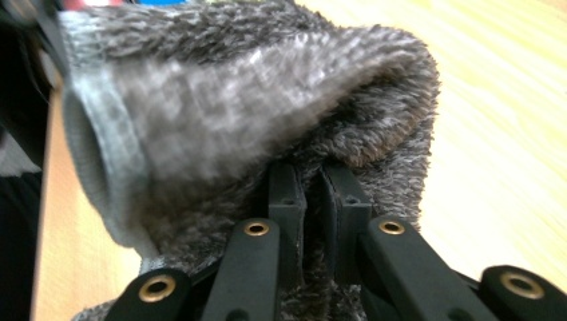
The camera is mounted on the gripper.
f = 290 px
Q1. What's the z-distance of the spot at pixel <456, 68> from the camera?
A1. Around 0.276 meters.

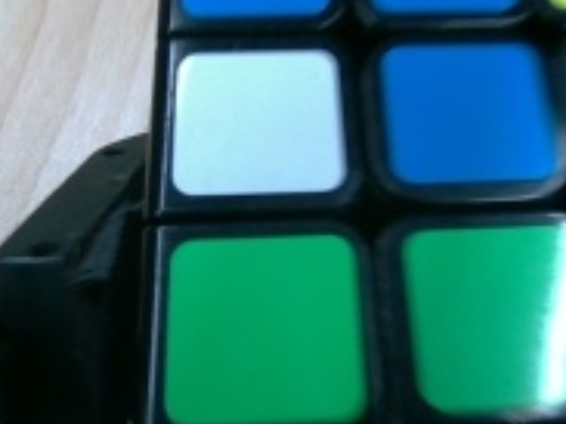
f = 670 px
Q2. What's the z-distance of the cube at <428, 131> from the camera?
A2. Around 0.069 meters.

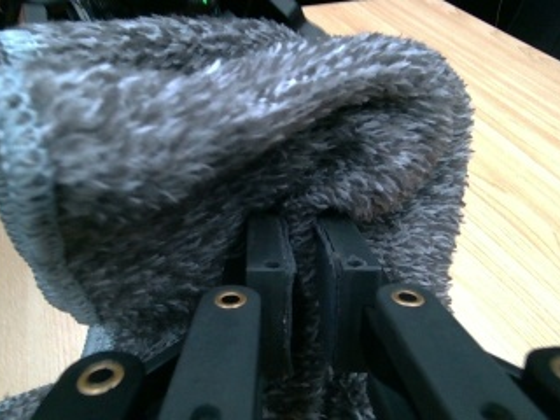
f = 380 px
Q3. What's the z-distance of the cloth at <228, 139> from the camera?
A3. Around 0.073 meters.

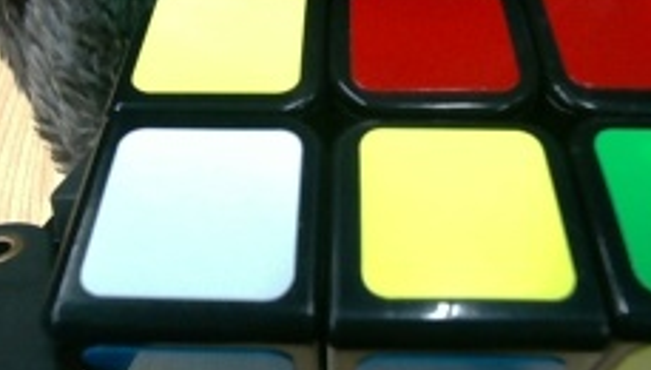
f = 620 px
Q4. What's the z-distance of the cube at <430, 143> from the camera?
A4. Around 0.066 meters.

